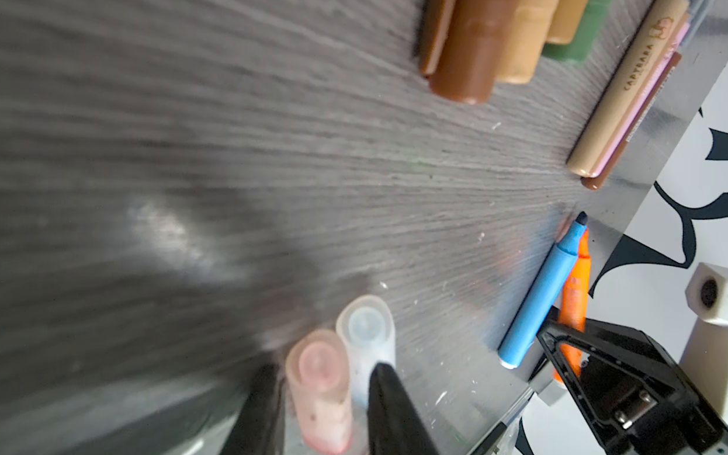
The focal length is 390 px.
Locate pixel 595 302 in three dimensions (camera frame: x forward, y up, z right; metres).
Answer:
(0.736, -0.111, 0.386)

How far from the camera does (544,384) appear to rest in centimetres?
62.7

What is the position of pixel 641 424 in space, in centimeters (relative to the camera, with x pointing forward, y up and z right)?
(30.0, -11.8, 17.9)

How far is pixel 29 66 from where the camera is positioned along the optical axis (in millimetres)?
35

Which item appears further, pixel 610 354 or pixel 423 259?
pixel 610 354

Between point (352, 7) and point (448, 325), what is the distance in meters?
0.158

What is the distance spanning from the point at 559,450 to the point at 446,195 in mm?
830

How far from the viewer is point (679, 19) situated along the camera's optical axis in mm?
178

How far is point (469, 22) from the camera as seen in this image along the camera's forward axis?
0.232ft

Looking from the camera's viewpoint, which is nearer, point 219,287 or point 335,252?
point 219,287

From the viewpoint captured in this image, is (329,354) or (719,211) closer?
(329,354)

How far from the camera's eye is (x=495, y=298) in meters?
0.236

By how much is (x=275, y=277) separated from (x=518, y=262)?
18.4cm

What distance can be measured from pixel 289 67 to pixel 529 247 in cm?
20.6

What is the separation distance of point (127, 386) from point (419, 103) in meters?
0.077

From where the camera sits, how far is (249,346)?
8.8 cm

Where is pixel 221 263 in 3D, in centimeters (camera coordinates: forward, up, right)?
(6.9, -0.6, -2.5)

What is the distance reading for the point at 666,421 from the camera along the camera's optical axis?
295mm

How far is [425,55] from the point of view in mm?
76

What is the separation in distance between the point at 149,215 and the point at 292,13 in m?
0.034

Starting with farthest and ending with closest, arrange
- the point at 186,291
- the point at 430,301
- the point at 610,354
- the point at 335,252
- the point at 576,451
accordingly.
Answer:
the point at 576,451 > the point at 610,354 > the point at 430,301 > the point at 335,252 > the point at 186,291

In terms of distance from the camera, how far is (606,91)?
19.4cm

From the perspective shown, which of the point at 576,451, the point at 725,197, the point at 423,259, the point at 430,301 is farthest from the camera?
the point at 576,451
